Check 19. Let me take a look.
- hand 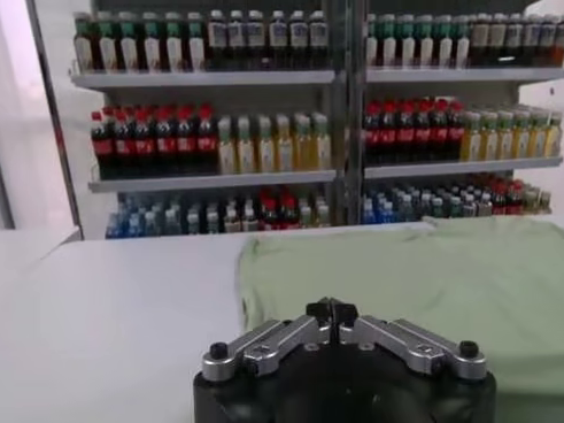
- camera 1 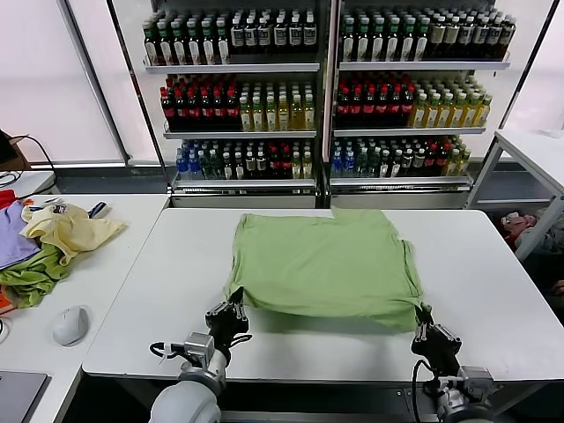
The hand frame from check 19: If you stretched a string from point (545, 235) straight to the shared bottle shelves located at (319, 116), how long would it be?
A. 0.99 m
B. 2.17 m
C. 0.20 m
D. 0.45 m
A. 0.99 m
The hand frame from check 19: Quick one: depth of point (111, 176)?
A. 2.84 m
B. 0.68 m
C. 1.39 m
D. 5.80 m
C. 1.39 m
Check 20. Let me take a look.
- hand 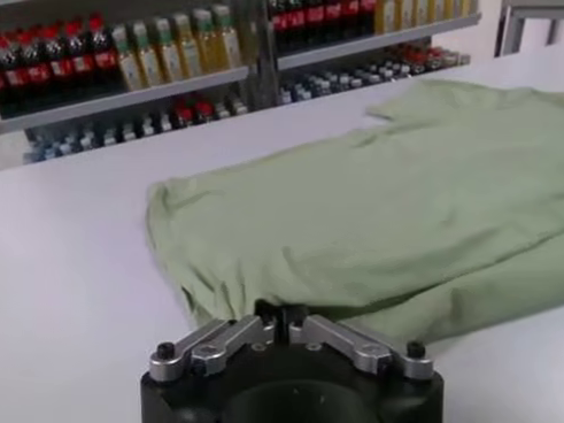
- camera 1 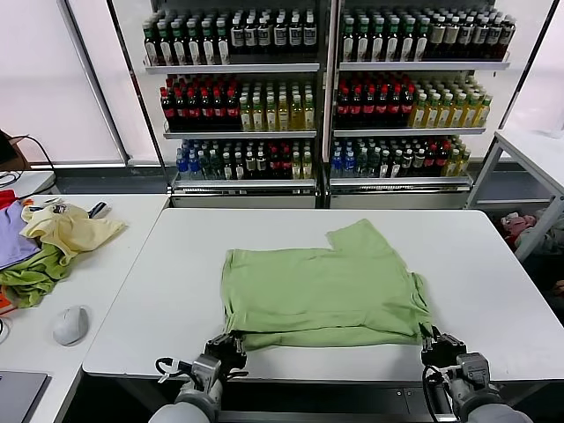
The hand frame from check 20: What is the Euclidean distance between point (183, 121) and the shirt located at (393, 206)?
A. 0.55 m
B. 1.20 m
B. 1.20 m
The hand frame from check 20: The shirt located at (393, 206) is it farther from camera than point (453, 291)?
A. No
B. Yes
B. Yes
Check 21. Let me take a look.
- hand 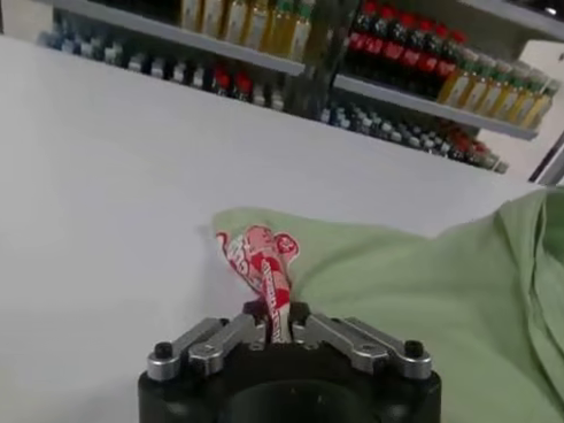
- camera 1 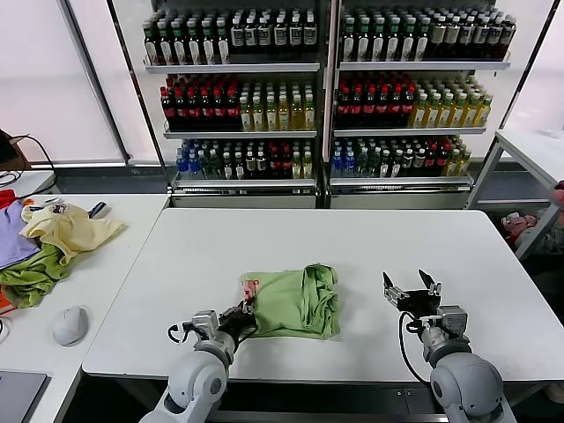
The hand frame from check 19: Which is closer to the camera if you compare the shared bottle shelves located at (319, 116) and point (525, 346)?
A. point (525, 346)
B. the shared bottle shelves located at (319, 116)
A. point (525, 346)
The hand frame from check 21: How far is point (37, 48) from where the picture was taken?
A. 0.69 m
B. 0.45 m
B. 0.45 m
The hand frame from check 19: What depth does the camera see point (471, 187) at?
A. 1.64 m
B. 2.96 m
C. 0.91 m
A. 1.64 m
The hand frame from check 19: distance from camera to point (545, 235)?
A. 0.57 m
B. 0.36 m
A. 0.57 m
